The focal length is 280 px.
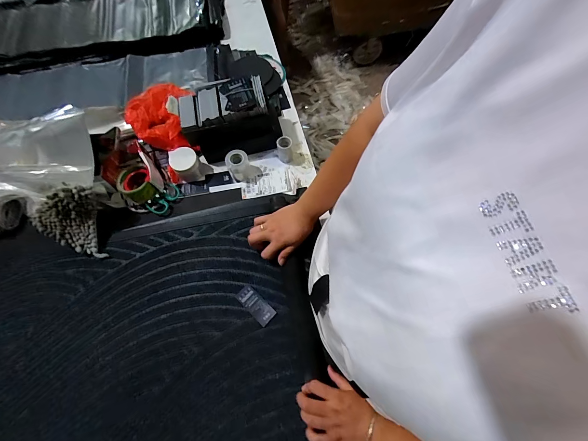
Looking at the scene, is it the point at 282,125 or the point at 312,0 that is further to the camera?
the point at 312,0

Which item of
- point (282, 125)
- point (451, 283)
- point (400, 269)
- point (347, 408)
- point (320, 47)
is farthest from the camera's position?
point (320, 47)

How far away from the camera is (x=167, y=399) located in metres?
0.546

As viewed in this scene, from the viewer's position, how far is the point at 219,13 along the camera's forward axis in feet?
3.007

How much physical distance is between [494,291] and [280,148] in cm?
60.4

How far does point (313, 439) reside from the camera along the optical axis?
455 mm

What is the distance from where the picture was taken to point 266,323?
0.577 m

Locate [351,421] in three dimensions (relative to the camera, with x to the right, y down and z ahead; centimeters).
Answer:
(9.7, 33.7, 46.5)

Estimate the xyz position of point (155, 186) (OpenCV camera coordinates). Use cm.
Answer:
(-33.7, -8.4, 67.7)

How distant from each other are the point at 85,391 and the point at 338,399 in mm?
491

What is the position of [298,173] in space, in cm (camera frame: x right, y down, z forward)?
(1.2, -12.4, 72.7)

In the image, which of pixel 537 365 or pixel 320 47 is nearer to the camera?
pixel 537 365

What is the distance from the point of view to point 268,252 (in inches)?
23.37

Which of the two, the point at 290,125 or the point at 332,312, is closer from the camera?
the point at 332,312

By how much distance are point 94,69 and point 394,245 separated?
1050 mm

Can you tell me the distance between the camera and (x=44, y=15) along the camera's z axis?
889mm

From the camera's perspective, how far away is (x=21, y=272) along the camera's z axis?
638 mm

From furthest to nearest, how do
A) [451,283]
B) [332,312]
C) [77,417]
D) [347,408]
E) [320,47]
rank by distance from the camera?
[320,47], [77,417], [347,408], [332,312], [451,283]

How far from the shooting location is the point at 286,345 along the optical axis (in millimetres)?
570

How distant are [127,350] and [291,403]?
34.9 cm

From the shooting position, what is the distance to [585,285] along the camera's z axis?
136mm

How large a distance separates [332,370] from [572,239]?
49.5cm

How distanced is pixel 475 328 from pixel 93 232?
0.730 meters
